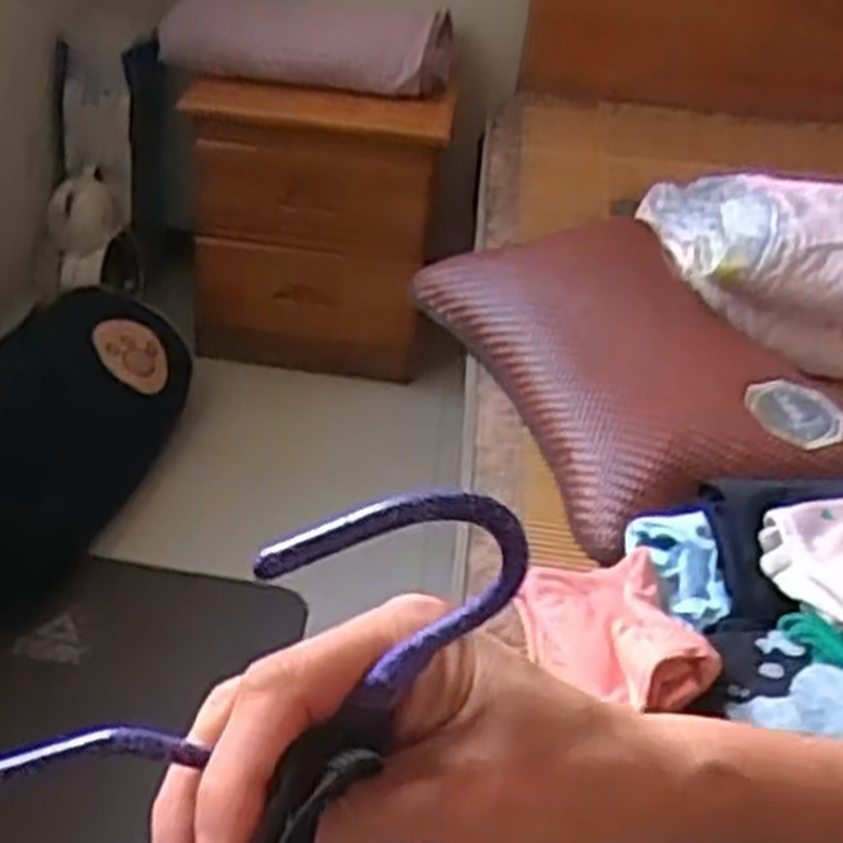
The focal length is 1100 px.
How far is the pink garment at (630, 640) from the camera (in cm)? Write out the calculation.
Edges: (526, 653), (718, 653)
Physical span ≈ 13.5 cm
Span in pixels = 718 - 526 = 192 px
Depth = focal length * physical span / span in pixels = 1100 * 13.5 / 192 = 77.3 cm
